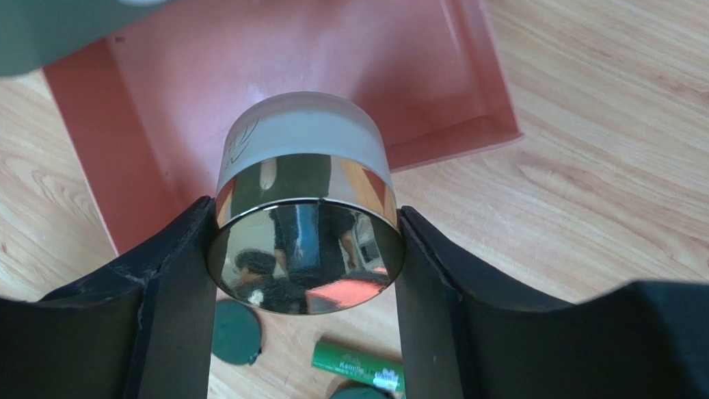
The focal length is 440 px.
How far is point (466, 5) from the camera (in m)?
0.25
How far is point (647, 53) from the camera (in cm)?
25.8
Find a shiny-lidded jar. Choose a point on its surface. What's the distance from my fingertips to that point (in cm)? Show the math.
Where the fingertips would meet: at (310, 213), depth ≈ 14.9 cm
Shiny-lidded jar: at (305, 259), depth ≈ 12.0 cm
Ahead = object depth − fingertip depth = 12.0 − 14.9 = -2.9 cm
Right of the fingertips ≈ -0.1 cm
Down from the fingertips ≈ 0.9 cm
Total distance = √(ahead² + right² + down²) = √((-2.9)² + (-0.1)² + 0.9²) = 3.0 cm
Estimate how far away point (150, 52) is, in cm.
31.8
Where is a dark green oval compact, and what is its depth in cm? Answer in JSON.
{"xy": [238, 327], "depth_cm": 34.1}
